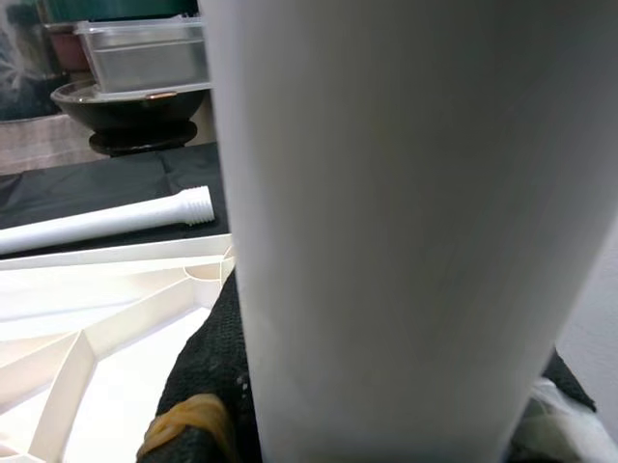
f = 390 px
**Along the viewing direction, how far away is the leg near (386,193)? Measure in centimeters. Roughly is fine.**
5

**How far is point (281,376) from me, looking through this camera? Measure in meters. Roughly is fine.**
0.07

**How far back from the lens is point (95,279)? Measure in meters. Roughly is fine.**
0.37

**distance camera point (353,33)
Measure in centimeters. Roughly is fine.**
4

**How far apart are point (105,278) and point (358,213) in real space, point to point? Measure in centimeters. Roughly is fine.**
38

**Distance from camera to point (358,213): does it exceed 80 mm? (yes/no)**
no

